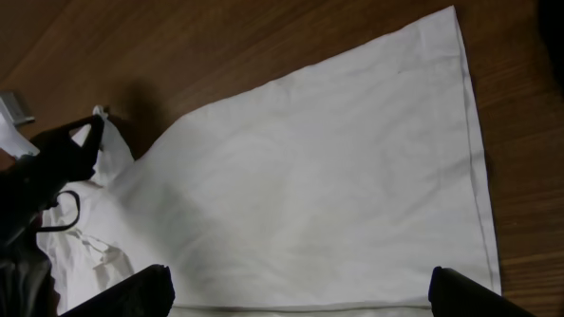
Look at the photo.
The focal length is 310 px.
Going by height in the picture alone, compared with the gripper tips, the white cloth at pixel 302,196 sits higher.
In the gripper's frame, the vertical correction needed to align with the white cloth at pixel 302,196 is 88 mm down.
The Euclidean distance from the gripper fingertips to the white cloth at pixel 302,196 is 224 mm.
